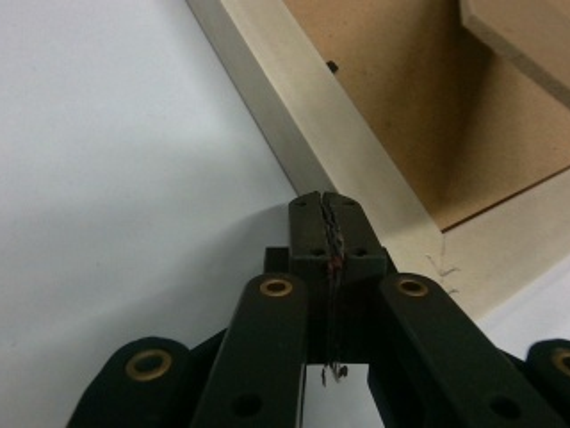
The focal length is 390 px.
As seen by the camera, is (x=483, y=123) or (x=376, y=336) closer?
(x=376, y=336)

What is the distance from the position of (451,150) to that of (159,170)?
111 millimetres

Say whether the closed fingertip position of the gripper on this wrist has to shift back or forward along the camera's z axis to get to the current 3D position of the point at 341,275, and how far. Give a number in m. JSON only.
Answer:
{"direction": "back", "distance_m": 0.036}

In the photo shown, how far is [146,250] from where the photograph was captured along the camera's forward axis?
106 mm

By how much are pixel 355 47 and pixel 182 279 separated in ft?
0.392

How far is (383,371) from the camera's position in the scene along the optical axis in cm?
7.3

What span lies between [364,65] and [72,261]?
0.130 m

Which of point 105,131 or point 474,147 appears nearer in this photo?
point 105,131

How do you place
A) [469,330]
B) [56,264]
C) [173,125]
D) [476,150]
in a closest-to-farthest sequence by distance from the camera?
[469,330]
[56,264]
[173,125]
[476,150]

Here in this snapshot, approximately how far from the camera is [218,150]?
128mm

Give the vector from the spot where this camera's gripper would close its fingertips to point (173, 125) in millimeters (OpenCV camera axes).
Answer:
(-46, -36, 13)

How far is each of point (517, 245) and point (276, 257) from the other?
86 mm

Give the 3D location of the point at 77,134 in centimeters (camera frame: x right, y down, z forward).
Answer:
(-6.2, -2.4, 11.4)

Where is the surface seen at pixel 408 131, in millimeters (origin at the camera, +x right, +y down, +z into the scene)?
(48, -32, 149)

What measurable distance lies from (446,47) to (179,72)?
0.127 metres

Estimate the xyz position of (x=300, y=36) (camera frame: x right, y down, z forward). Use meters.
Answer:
(0.005, -0.062, 0.134)

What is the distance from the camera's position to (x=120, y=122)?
12.0cm

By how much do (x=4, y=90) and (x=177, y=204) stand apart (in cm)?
6.1

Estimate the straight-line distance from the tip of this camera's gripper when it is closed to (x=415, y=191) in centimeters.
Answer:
4.1

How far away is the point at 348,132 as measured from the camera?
4.60 inches

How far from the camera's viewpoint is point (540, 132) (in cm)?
17.5

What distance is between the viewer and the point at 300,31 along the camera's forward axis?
0.136 meters

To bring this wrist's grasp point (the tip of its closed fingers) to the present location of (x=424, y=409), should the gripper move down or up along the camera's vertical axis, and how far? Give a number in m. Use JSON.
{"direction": "down", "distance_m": 0.021}

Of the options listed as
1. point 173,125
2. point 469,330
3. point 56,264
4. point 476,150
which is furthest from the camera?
point 476,150

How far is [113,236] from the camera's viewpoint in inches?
4.10

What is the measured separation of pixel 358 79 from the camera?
6.01 inches

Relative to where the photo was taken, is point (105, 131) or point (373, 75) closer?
point (105, 131)
